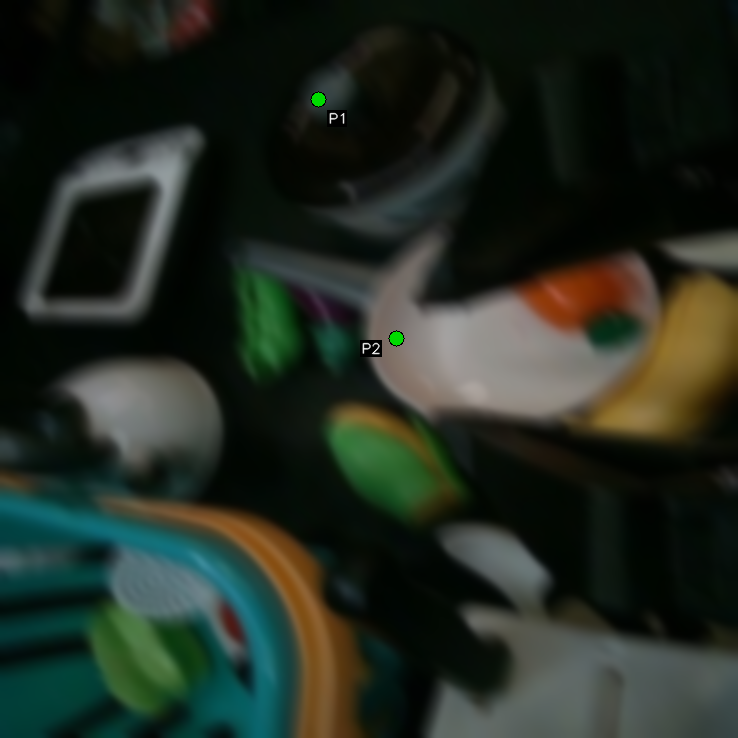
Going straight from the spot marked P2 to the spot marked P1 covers 5.0 inches.
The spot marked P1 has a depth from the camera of 9.0 inches.
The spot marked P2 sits 9.9 inches from the camera.
